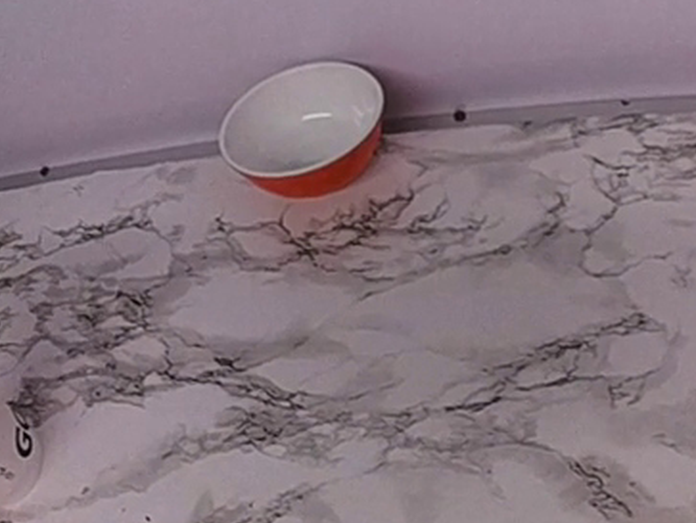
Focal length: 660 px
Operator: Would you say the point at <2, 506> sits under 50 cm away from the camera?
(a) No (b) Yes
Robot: b
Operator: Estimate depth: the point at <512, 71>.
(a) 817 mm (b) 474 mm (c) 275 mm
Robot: b
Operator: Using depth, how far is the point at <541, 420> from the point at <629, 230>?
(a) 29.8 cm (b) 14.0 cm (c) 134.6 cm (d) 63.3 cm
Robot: b
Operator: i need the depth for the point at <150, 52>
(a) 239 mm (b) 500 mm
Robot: b
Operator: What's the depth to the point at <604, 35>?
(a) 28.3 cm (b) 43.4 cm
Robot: b
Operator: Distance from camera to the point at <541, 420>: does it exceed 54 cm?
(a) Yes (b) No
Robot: b
